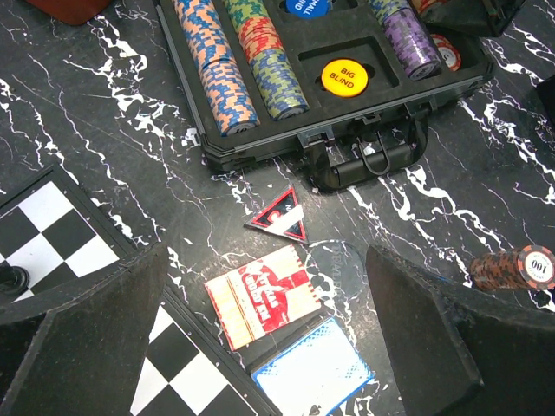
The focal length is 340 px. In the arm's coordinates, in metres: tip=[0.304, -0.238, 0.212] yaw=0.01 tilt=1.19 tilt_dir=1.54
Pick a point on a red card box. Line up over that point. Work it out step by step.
Red card box: pixel (260, 302)
Spot straight below the gripper: (247, 288)
Error right in the image ≈ 0.013 m
Error up in the image ≈ -0.011 m
Image right, in the arm's axes = (cos(yaw), sin(yaw)) = (cos(0.01), sin(0.01)) = (1.000, 0.010)
Image up, in the arm's axes = (-sin(yaw), cos(yaw)) = (-0.010, 1.000)
Move = error right × image right + error up × image up = 0.013 × (1.000, 0.010) + (-0.011) × (-0.010, 1.000) = (0.013, -0.011) m
Goal = tip + move = (0.304, -0.238) + (0.013, -0.011) = (0.317, -0.249) m
Length of the move = √(0.013² + (-0.011)²) = 0.017 m
Lined up already (within 0.02 m)? 0.017 < 0.02, so yes
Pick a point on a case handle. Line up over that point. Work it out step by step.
Case handle: pixel (364, 165)
Spot straight below the gripper: (247, 288)
Error right in the image ≈ 0.117 m
Error up in the image ≈ 0.128 m
Image right, in the arm's axes = (cos(yaw), sin(yaw)) = (cos(0.01), sin(0.01)) = (1.000, 0.010)
Image up, in the arm's axes = (-sin(yaw), cos(yaw)) = (-0.010, 1.000)
Move = error right × image right + error up × image up = 0.117 × (1.000, 0.010) + 0.128 × (-0.010, 1.000) = (0.116, 0.129) m
Goal = tip + move = (0.304, -0.238) + (0.116, 0.129) = (0.420, -0.109) m
Length of the move = √(0.116² + 0.129²) = 0.173 m
Lined up already (within 0.02 m)? 0.173 ≥ 0.02, so no
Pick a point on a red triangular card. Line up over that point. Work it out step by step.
Red triangular card: pixel (279, 219)
Spot straight below the gripper: (247, 288)
Error right in the image ≈ 0.032 m
Error up in the image ≈ 0.071 m
Image right, in the arm's axes = (cos(yaw), sin(yaw)) = (cos(0.01), sin(0.01)) = (1.000, 0.010)
Image up, in the arm's axes = (-sin(yaw), cos(yaw)) = (-0.010, 1.000)
Move = error right × image right + error up × image up = 0.032 × (1.000, 0.010) + 0.071 × (-0.010, 1.000) = (0.031, 0.071) m
Goal = tip + move = (0.304, -0.238) + (0.031, 0.071) = (0.335, -0.167) m
Length of the move = √(0.031² + 0.071²) = 0.077 m
Lined up already (within 0.02 m)? 0.077 ≥ 0.02, so no
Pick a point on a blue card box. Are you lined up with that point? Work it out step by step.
Blue card box: pixel (313, 373)
Spot straight below the gripper: (247, 288)
Error right in the image ≈ 0.061 m
Error up in the image ≈ -0.073 m
Image right, in the arm's axes = (cos(yaw), sin(yaw)) = (cos(0.01), sin(0.01)) = (1.000, 0.010)
Image up, in the arm's axes = (-sin(yaw), cos(yaw)) = (-0.010, 1.000)
Move = error right × image right + error up × image up = 0.061 × (1.000, 0.010) + (-0.073) × (-0.010, 1.000) = (0.062, -0.072) m
Goal = tip + move = (0.304, -0.238) + (0.062, -0.072) = (0.366, -0.310) m
Length of the move = √(0.062² + (-0.072)²) = 0.095 m
Lined up (within 0.02 m)? 0.095 ≥ 0.02, so no
